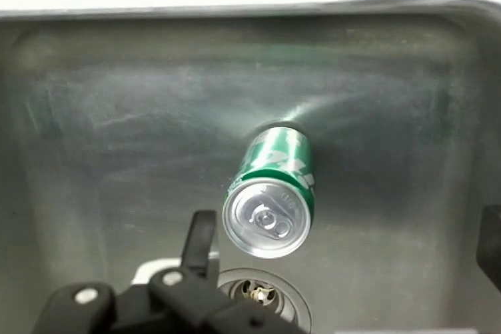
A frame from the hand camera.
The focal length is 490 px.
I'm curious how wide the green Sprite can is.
approximately 5 cm

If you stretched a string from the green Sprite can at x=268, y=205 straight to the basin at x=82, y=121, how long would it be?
approximately 19 cm

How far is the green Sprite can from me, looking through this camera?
approximately 29 cm

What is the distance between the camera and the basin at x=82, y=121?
approximately 39 cm

